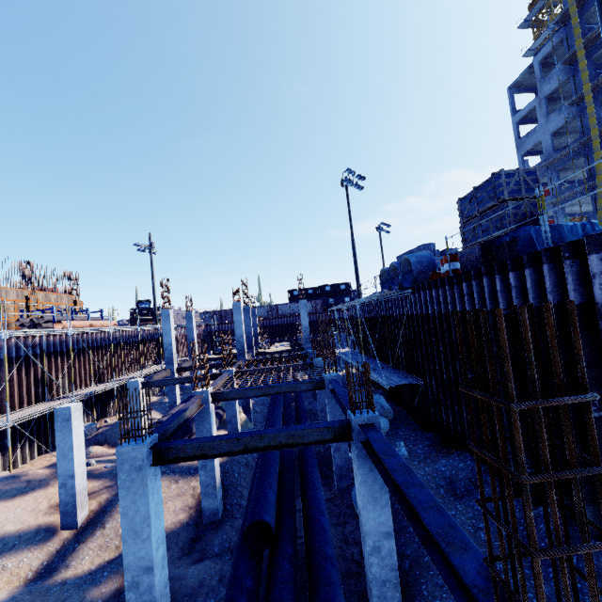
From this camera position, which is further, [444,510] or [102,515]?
[102,515]

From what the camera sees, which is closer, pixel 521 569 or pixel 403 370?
pixel 521 569

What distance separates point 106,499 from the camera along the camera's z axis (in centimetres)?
1195

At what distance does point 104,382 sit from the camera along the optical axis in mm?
22406

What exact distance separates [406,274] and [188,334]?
62.1ft

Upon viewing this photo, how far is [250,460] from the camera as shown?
47.6ft

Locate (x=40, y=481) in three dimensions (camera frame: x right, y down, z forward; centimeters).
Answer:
(-1104, 764, 1277)

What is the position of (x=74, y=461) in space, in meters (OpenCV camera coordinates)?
(-8.24, 5.84, 10.96)

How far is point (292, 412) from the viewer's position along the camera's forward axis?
17766 mm

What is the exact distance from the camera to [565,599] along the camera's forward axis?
166 centimetres

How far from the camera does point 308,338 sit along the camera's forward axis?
26500 millimetres

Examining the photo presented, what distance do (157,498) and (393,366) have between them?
42.8 feet

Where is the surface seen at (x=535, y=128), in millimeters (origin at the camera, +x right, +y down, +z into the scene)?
(26022, -19138, 33375)

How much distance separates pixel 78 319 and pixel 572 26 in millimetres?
51233

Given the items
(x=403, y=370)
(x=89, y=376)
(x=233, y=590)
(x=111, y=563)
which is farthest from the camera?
(x=89, y=376)

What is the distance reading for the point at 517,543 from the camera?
1.74 meters

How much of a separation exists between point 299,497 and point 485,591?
475 inches

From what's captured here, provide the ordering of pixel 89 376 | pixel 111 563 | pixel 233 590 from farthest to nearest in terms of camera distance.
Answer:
pixel 89 376 > pixel 111 563 > pixel 233 590

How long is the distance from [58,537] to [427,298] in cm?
1593

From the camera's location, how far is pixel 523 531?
22.9 ft

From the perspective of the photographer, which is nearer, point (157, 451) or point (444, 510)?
point (444, 510)

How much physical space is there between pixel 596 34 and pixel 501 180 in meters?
32.0

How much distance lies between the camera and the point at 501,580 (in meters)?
1.94
